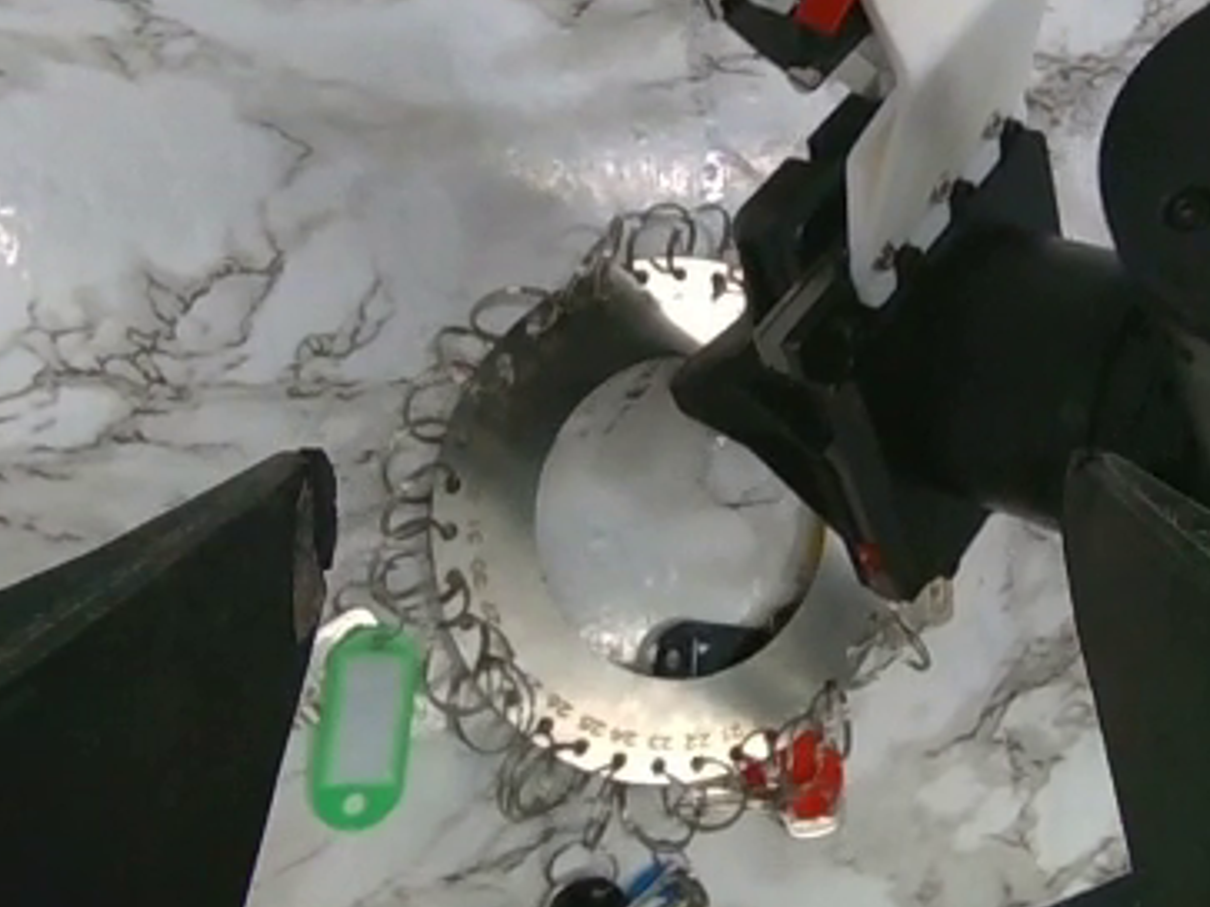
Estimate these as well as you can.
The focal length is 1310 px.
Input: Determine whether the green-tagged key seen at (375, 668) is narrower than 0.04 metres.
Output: Yep.
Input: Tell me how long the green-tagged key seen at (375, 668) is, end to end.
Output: 0.047 metres.
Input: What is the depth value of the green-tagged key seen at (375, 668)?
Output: 0.317 metres.
